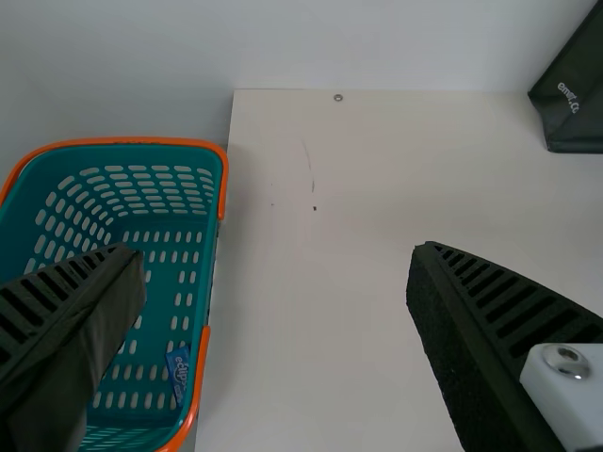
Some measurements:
Q: distance between the basket at pixel 207,273 and the point at 393,104 in cm? 40.0 cm
How far is the basket at pixel 207,273 from where the picture was taken in cm? 39.3 cm
What's the camera's distance to the point at 407,388 in cm? 40.0 cm
From this vantage point, how far off is the point at 393,104 in cm? 59.1 cm
please estimate depth for the blue box at pixel 180,372
I need it in cm. 51.6 cm
Given the point at 443,90 and the point at 595,310, return the one closer to the camera. the point at 595,310
What depth does the camera see the point at 304,280 at in cm? 45.7 cm
